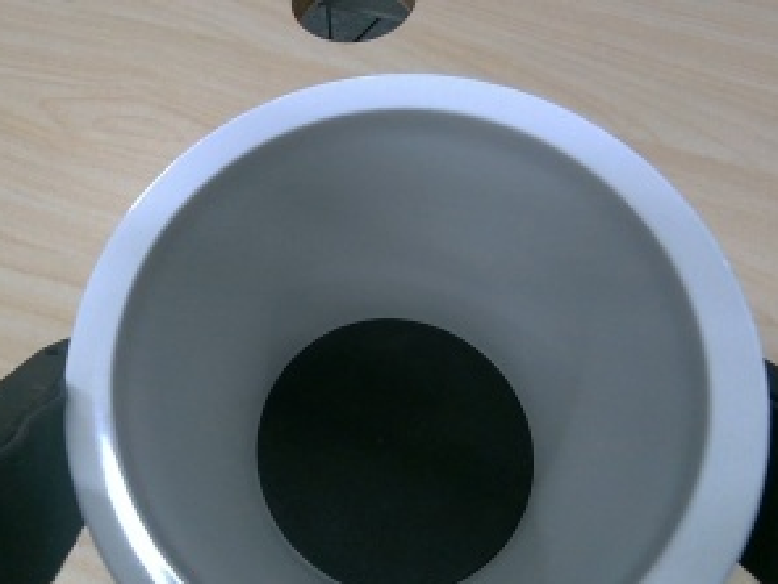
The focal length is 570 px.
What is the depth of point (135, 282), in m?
0.076
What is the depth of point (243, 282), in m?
0.096
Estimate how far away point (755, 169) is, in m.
0.181
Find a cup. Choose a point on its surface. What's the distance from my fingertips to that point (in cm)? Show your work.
Where the fingertips would meet: at (378, 348), depth ~ 11.2 cm
Cup: at (408, 395), depth ~ 12.8 cm
Forward = object depth - fingertip depth = 12.8 - 11.2 = 1.6 cm
Right of the fingertips ~ 0.8 cm
Down from the fingertips ~ 1.1 cm
Straight-line distance = sqrt(forward**2 + right**2 + down**2) = sqrt(1.6**2 + 0.8**2 + 1.1**2) = 2.1 cm
